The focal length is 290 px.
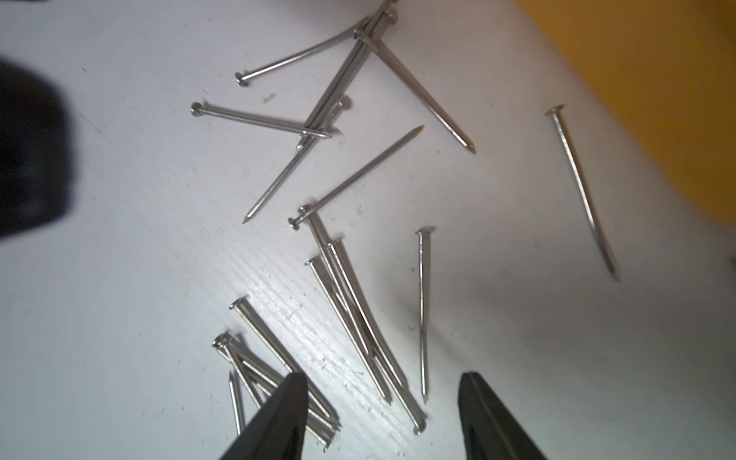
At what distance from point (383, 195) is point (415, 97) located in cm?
4.4

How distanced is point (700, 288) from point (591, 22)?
0.377ft

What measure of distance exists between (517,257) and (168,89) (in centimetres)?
19.1

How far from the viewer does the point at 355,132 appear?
0.454 ft

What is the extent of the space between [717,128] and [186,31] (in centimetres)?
24.7

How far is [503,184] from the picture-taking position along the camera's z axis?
12.8 centimetres

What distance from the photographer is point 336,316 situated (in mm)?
144

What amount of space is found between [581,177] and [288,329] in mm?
151

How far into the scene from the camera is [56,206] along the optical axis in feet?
0.557

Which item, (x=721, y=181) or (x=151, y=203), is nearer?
(x=721, y=181)

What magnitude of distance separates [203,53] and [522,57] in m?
0.155

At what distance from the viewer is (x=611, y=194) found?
120 millimetres

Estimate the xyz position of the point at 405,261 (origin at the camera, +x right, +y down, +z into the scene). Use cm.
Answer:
(1.8, 1.3, 13.7)

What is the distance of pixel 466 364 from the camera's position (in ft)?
0.439

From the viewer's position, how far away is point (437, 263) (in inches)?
5.28

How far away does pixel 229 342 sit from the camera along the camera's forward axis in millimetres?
152

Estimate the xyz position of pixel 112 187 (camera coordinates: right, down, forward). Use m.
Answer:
(-0.138, -0.022, 0.163)

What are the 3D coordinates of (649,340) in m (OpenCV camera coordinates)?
(0.121, 0.044, 0.120)

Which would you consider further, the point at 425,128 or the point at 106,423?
the point at 106,423

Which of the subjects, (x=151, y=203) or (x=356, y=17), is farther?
(x=151, y=203)

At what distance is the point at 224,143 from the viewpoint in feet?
0.494
